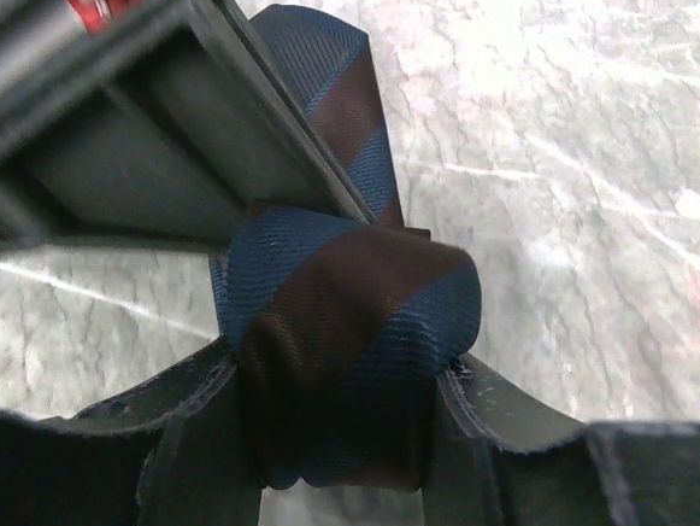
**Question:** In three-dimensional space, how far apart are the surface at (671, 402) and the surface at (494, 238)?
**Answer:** 70 millimeters.

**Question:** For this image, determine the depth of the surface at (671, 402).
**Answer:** 146 millimeters.

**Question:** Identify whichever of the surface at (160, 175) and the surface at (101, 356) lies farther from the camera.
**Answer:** The surface at (101, 356).

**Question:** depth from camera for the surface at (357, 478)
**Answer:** 114 millimeters.

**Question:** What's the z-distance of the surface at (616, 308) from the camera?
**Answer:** 156 millimeters.

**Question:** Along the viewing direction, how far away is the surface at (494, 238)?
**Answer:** 168 millimeters.

